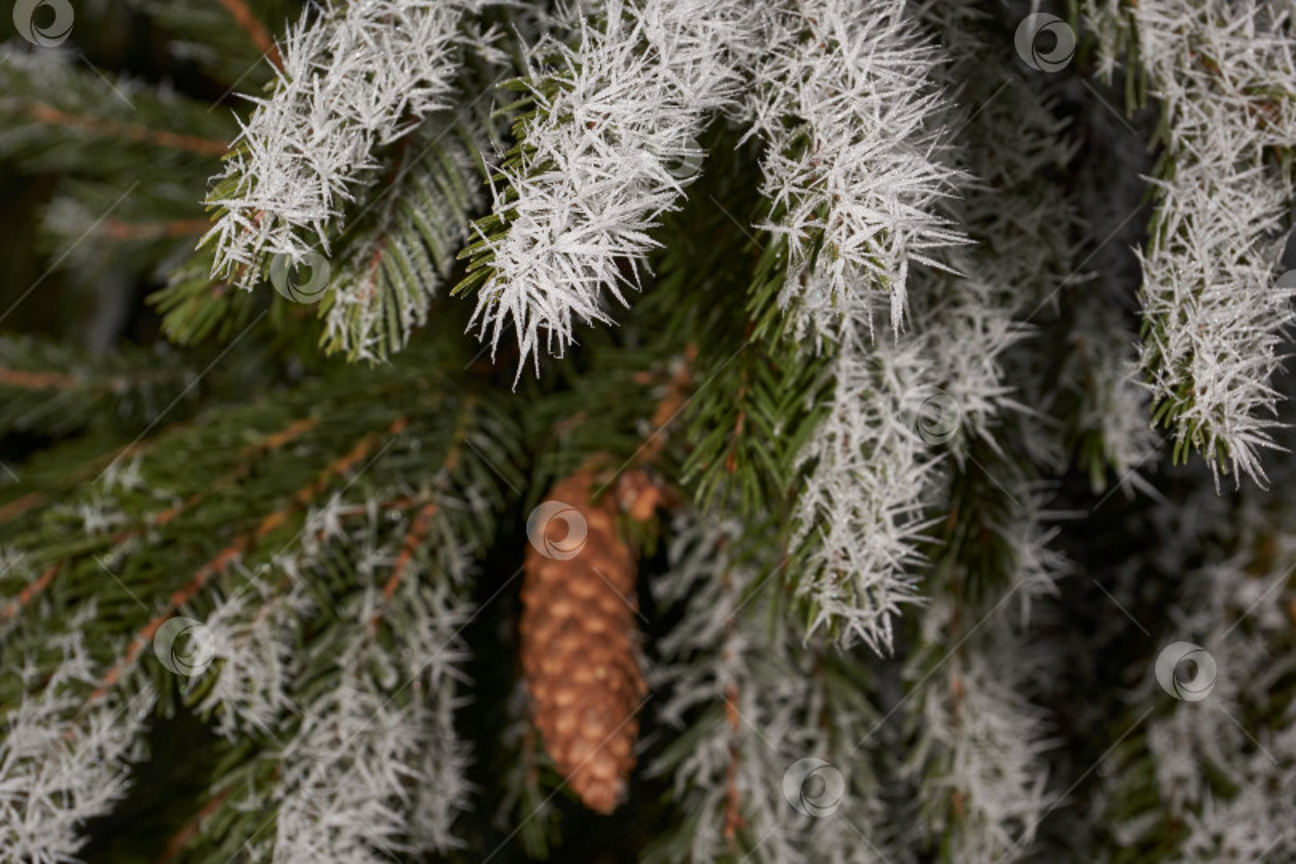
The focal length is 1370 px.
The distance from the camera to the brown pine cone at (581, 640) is seventeen inches.
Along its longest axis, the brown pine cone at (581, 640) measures four inches.
